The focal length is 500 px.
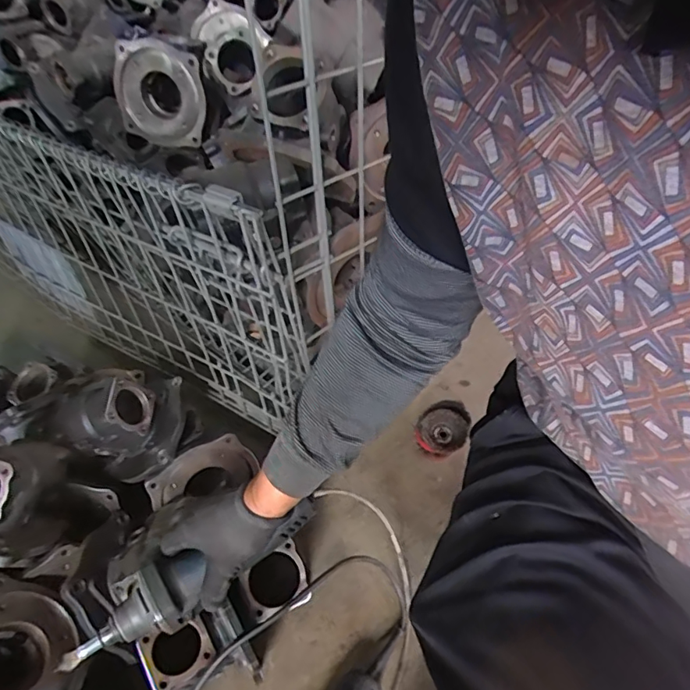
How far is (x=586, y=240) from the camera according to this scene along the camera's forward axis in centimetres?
21.6

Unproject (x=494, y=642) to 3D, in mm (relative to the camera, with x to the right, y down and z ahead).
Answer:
(87, 174, 293)

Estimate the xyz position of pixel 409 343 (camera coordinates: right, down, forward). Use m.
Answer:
(0.055, -0.001, 0.428)

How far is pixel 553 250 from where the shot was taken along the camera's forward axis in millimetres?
228

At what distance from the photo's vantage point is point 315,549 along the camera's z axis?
737 mm

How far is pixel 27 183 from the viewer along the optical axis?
32.70 inches

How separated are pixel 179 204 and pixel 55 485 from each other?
0.423 meters

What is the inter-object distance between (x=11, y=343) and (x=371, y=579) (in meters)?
0.856

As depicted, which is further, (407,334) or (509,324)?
(407,334)

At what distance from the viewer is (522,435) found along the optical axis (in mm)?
386

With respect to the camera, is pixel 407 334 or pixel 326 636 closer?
pixel 407 334

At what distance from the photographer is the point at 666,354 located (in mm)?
210

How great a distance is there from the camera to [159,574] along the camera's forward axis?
1.723 ft

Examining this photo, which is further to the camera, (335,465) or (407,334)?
(335,465)

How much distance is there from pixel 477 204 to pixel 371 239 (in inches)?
14.14

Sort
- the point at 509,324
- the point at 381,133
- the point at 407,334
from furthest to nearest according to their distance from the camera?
the point at 381,133 > the point at 407,334 > the point at 509,324

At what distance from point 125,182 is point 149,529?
424mm

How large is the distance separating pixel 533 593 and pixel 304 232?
0.450 m

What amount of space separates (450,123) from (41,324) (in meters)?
1.122

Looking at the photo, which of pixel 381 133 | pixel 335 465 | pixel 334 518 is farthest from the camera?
pixel 334 518

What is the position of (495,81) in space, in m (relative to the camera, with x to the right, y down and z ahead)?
(0.063, -0.110, 0.209)

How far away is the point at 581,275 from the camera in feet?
0.742

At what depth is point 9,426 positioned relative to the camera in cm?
66.7
